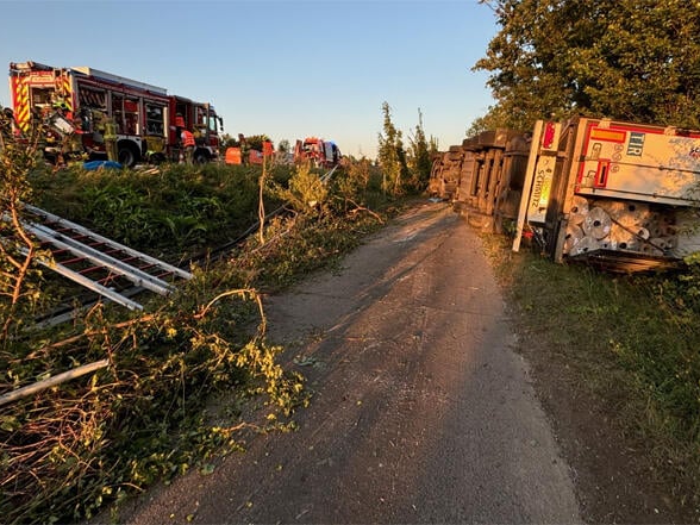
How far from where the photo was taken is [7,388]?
95.8 inches

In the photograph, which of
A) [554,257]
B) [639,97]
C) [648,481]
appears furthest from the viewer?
[639,97]

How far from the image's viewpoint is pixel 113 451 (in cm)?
230

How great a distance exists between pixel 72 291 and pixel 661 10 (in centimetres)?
1146

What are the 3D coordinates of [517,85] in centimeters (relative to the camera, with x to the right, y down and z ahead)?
(592, -623, 1313)

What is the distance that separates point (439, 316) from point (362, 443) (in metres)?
2.28

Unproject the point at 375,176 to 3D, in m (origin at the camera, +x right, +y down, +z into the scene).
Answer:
(1.38, -4.34, 19.45)

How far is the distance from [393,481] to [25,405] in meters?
2.13

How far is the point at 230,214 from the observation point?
370 inches

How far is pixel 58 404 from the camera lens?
242cm

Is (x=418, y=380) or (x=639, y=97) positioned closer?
(x=418, y=380)

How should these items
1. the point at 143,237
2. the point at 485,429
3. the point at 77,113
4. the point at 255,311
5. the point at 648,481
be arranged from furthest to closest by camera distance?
1. the point at 77,113
2. the point at 143,237
3. the point at 255,311
4. the point at 485,429
5. the point at 648,481

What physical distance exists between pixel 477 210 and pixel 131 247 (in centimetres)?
661

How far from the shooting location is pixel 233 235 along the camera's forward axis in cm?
868

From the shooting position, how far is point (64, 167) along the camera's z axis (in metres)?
8.86

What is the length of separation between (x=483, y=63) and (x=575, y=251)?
10.7 meters

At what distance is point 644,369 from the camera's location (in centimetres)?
292

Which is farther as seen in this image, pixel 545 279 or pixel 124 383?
pixel 545 279

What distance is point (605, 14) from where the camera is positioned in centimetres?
963

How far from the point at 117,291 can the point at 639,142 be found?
6.93 m

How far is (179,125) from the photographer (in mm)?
16110

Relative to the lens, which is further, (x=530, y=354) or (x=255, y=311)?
(x=255, y=311)

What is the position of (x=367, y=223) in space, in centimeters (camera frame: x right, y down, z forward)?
(50, -104, 1020)
